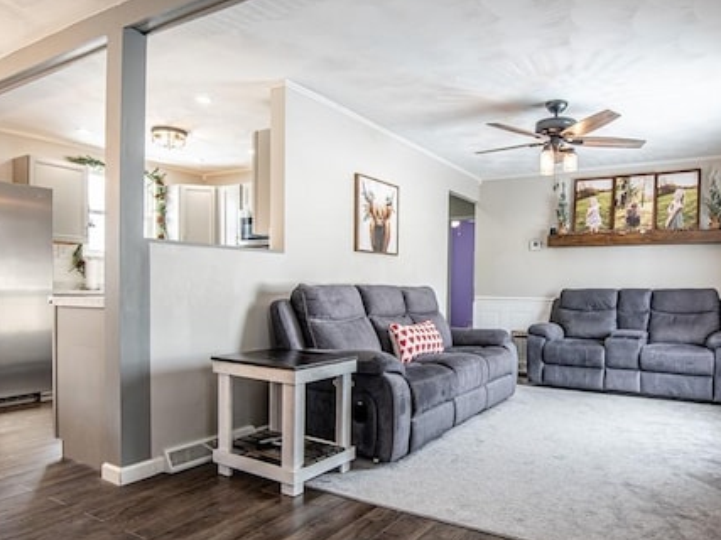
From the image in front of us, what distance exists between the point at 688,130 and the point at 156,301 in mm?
4513

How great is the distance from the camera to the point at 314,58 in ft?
11.3

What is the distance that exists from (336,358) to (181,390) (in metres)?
0.96

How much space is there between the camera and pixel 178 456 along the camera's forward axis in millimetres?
3047

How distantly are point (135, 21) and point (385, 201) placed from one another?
8.36 ft

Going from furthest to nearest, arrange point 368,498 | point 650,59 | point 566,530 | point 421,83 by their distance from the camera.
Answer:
point 421,83 → point 650,59 → point 368,498 → point 566,530

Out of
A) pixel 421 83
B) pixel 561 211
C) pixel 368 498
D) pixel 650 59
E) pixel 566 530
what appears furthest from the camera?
pixel 561 211

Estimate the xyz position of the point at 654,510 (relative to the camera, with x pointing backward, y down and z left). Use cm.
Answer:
(-221, 111, -135)

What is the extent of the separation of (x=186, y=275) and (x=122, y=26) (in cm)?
134

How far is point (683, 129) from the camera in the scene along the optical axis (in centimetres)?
441

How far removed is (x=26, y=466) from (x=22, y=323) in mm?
2059

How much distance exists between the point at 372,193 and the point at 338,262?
78 cm

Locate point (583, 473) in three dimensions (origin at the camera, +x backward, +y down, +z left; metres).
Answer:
(-2.71, 1.13, -1.23)

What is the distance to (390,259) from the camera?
510 centimetres

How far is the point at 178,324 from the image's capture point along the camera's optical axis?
10.4 feet

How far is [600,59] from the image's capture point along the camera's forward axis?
316cm

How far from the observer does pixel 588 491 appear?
2.45 metres

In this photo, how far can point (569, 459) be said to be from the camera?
2.94 meters

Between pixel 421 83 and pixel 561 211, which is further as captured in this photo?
pixel 561 211

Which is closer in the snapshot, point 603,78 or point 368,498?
point 368,498

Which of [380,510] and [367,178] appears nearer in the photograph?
[380,510]

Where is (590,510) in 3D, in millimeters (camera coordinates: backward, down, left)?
(-2240, 1107, -1056)

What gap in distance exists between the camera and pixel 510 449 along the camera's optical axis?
3.16 meters
